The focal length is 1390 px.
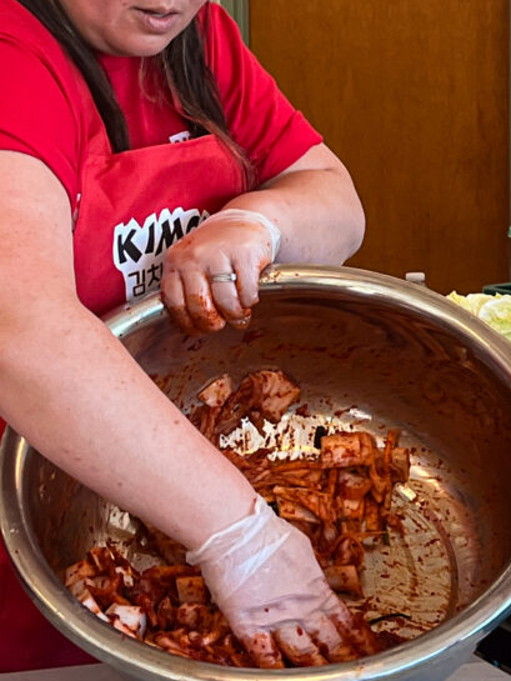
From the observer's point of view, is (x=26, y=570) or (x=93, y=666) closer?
(x=26, y=570)

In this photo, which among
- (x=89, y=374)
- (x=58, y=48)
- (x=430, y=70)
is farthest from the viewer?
(x=430, y=70)

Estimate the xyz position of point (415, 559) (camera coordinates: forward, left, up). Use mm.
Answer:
(1256, -141, -193)

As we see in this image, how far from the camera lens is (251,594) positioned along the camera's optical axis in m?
1.06

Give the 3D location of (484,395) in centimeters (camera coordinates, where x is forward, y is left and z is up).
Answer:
(123, -20, -5)

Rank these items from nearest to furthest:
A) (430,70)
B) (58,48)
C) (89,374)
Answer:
(89,374) → (58,48) → (430,70)

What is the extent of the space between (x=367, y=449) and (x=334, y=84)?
384 centimetres

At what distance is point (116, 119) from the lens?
50.8 inches

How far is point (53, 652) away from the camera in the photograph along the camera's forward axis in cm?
135

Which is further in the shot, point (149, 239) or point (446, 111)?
point (446, 111)

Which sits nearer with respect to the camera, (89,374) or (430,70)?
(89,374)

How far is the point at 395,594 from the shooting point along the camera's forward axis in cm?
123

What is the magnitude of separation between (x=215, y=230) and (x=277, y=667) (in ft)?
1.28

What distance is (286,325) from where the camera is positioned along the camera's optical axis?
132 centimetres

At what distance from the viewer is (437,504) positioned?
1.30 meters

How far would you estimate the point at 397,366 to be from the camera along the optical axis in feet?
4.32

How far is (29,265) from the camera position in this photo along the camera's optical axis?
1008mm

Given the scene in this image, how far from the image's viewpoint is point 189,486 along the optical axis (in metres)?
1.02

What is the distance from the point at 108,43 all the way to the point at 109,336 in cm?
36

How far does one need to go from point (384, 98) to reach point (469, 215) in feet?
1.70

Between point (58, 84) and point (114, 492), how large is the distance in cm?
37

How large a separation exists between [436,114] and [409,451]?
3.76 meters

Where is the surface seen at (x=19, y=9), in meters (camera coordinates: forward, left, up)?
(1.19, 0.21, 0.29)
